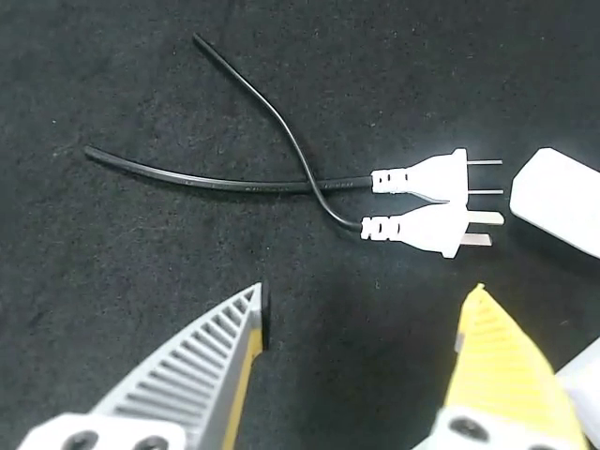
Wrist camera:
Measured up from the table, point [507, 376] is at 8.6 cm.
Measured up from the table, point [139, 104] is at 0.0 cm.
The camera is 17.3 cm above the table.
